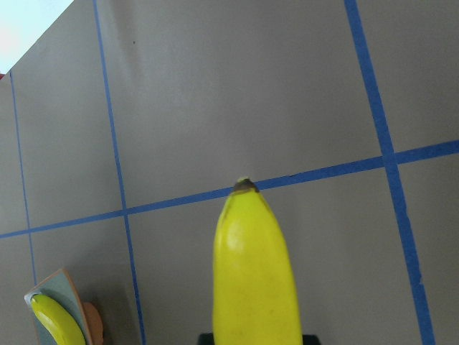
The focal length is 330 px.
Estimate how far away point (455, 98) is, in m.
0.252
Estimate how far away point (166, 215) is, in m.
0.467
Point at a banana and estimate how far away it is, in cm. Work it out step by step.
Pixel: (255, 312)
Opposite edges: (213, 261), (289, 261)
Size in pixels = 289 - 213 = 76 px
Real size: about 3.3 cm
Depth = focal length * real size / size in pixels = 330 * 3.3 / 76 = 14.3 cm
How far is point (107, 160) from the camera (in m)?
0.555
